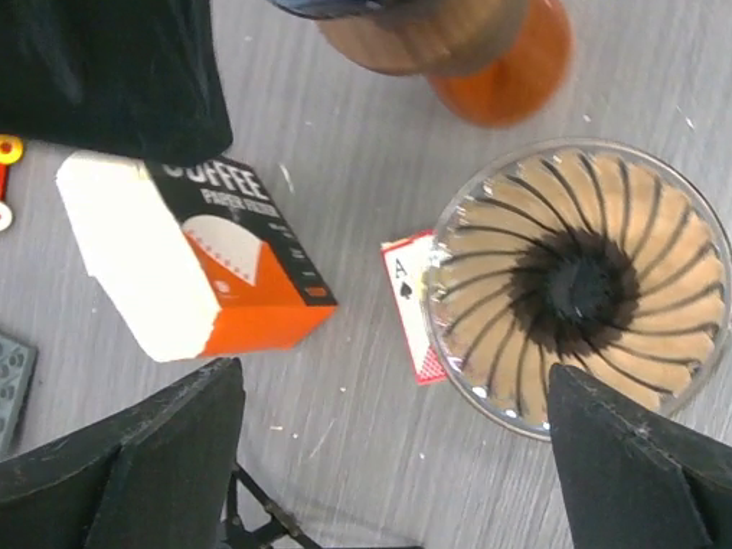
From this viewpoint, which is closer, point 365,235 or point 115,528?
point 115,528

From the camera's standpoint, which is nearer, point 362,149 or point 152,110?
point 152,110

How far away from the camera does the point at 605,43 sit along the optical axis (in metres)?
0.36

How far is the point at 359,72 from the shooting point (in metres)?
0.44

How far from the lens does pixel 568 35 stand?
36.6 centimetres

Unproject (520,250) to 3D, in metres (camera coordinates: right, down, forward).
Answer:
(0.072, -0.011, 0.284)

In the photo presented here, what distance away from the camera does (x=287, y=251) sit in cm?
43.4

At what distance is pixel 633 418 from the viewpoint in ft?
0.33

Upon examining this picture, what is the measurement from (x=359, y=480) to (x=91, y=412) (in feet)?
0.90

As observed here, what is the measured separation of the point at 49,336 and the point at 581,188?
0.52 m

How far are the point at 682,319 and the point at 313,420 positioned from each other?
28.3 centimetres

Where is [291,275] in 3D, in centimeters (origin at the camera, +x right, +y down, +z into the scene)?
(-4.8, 0.1, 41.6)

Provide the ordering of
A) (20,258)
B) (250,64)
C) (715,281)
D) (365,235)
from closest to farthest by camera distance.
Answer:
(715,281) < (365,235) < (250,64) < (20,258)

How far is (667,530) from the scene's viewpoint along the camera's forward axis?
3.10 inches

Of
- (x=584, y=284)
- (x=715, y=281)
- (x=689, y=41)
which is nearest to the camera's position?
(x=715, y=281)

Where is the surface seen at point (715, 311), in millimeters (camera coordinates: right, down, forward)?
(140, 15, 240)

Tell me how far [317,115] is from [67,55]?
14.26 inches

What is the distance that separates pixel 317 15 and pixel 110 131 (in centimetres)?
13.2

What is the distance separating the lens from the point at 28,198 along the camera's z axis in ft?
2.00

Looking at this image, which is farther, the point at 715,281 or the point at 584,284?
the point at 584,284

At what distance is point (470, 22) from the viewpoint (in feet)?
0.83

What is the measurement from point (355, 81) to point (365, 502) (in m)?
0.29

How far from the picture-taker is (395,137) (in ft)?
1.39
